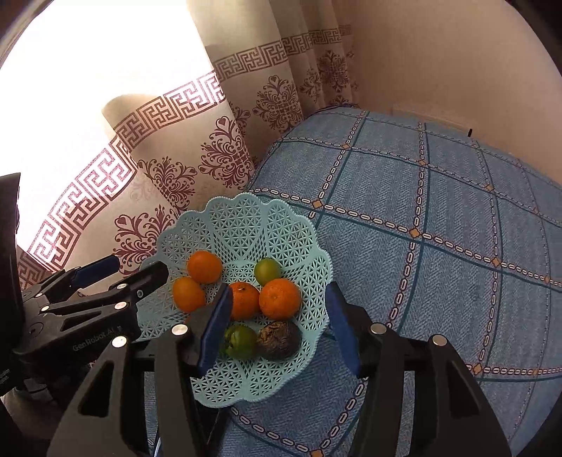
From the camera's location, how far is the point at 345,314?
0.088 metres

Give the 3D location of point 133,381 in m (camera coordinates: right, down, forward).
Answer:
(-0.052, 0.053, 0.049)

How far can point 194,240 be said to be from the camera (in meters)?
0.256

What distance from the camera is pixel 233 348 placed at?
6.59 inches

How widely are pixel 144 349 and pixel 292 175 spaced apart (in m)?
0.286

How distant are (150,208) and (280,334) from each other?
191 millimetres

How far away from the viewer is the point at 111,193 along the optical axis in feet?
0.557

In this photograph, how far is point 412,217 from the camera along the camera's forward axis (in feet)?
0.743

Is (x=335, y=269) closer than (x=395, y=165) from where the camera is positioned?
Yes

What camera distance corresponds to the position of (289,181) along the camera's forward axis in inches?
11.93

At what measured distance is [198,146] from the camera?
0.292 meters

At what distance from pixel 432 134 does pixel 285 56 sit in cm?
32.1

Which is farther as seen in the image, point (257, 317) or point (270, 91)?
point (270, 91)

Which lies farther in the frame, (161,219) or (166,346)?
(161,219)

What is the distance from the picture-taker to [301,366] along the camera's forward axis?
13.2cm

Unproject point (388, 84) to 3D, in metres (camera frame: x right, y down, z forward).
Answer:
(0.493, -0.661, 0.715)

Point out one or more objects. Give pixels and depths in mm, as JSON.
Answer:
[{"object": "light blue lattice basket", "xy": [239, 218], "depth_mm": 251}, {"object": "blue plaid cover", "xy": [422, 211], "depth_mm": 225}, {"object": "dark wrinkled fruit", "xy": [278, 340], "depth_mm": 158}]

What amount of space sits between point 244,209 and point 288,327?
0.139 meters
